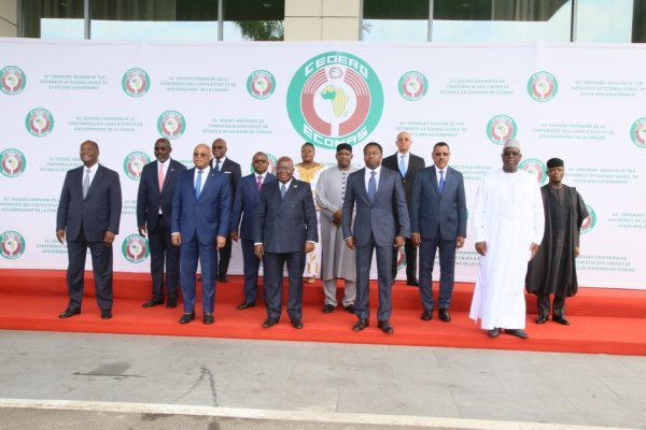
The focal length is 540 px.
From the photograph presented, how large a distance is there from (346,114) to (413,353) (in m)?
3.06

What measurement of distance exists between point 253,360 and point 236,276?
2282 mm

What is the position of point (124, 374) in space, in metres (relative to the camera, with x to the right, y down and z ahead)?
(-1.50, 1.21, 4.07)

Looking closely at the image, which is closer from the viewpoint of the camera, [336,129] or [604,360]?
[604,360]

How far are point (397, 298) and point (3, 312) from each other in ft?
13.5

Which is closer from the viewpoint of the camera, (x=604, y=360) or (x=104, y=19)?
(x=604, y=360)

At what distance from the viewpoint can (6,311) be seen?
558cm

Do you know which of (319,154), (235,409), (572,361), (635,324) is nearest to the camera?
(235,409)

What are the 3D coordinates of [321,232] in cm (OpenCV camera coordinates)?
(-2, 19, 585)

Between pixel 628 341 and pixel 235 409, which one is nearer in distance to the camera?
pixel 235 409

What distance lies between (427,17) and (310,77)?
2405mm

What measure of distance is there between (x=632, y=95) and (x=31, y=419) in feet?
21.5

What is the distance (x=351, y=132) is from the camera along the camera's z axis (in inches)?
257

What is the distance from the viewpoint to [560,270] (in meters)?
5.43

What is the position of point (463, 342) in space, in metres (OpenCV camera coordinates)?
(1.30, 1.18, 4.97)

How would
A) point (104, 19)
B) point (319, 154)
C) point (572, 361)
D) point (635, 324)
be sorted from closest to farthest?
point (572, 361) → point (635, 324) → point (319, 154) → point (104, 19)

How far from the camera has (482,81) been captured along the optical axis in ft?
20.7

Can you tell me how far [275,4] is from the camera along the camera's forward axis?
26.3 feet

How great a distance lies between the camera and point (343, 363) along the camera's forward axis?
14.5 feet

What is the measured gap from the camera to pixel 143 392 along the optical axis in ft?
12.2

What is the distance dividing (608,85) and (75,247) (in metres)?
6.08

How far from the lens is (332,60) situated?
653cm

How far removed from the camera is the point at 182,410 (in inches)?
134
